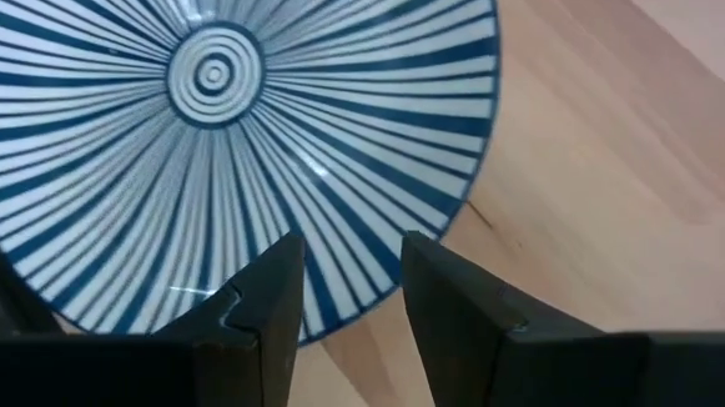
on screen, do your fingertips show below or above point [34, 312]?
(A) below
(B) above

(B)

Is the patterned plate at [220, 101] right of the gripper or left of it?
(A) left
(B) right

(A)

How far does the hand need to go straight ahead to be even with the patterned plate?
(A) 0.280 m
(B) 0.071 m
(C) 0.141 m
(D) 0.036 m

(B)

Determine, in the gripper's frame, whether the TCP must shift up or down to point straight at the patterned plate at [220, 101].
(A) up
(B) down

(A)

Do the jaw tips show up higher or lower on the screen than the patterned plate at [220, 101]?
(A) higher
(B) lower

(B)

